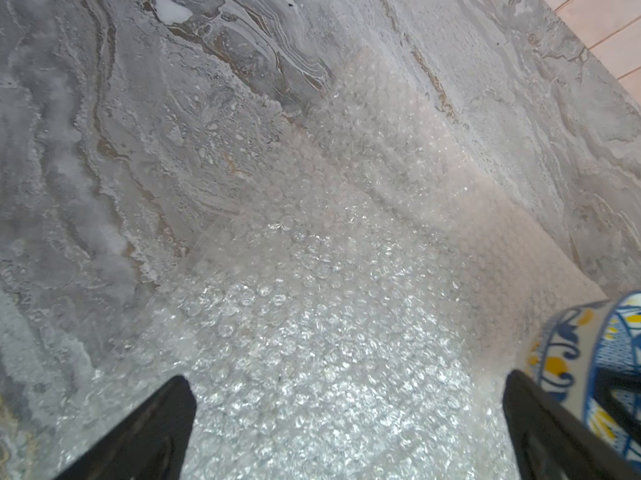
Q1. From the wrist camera view, is the wrap at <320, 286> on the gripper's left side?
A1. yes

Q2. Tell me the distance from the viewpoint to the wrap at <320, 286>.
A2. around 0.203 m

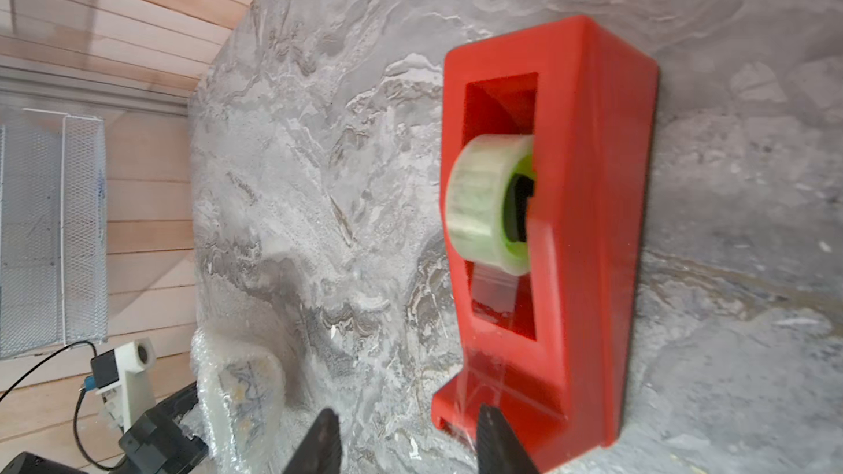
Q3. From the wrist camera view, is the bowl at <245, 396> on the gripper's left side?
A3. yes

Q4. Tell me the distance from the viewpoint to the bowl at <245, 396>.
A4. around 0.323 m

